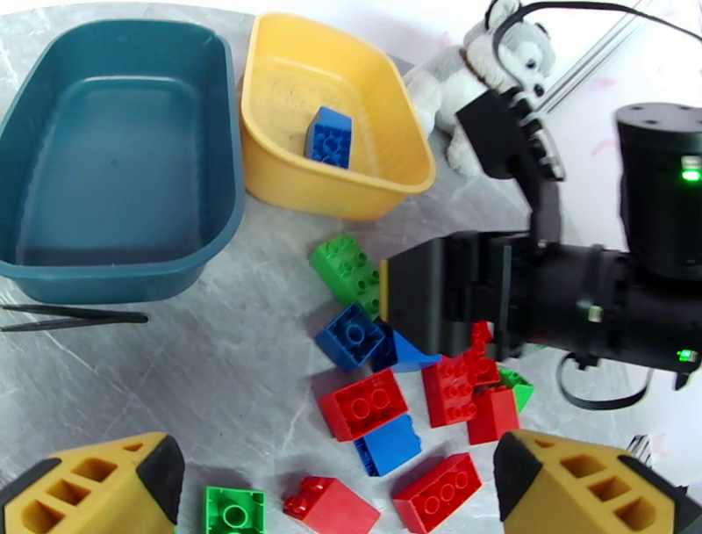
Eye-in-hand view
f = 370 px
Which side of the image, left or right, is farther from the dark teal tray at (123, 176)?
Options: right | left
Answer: right
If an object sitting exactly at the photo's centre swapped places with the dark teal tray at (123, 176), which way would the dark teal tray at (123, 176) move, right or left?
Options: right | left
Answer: right
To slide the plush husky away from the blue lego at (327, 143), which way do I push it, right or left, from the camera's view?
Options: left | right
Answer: right
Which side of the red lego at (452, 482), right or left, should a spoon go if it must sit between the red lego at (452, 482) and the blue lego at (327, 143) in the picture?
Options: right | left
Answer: left
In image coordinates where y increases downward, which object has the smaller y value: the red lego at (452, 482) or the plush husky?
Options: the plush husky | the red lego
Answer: the plush husky
